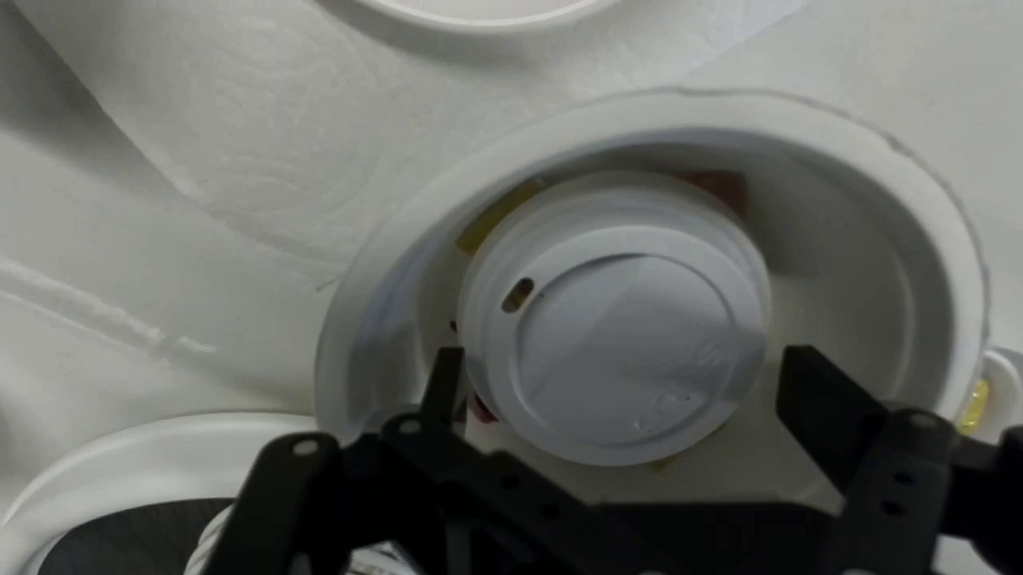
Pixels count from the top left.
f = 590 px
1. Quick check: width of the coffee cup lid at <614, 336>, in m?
Looks like 0.083 m.
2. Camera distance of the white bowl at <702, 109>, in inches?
Somewhere near 4.1 in.
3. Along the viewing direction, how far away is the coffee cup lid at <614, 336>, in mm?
157 mm, roughly.
